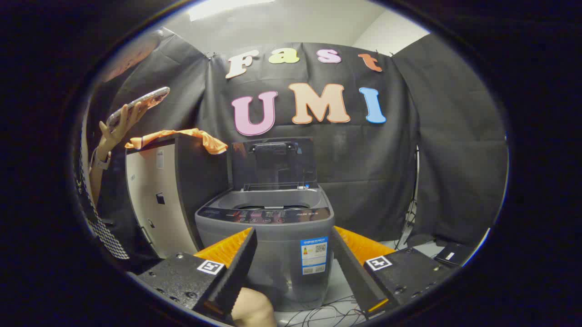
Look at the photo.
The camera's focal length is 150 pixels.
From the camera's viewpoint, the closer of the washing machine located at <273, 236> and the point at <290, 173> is the washing machine located at <273, 236>.
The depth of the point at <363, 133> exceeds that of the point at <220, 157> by 21.7 cm.
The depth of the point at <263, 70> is 78.2 cm.
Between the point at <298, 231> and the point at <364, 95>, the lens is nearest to the point at <298, 231>.
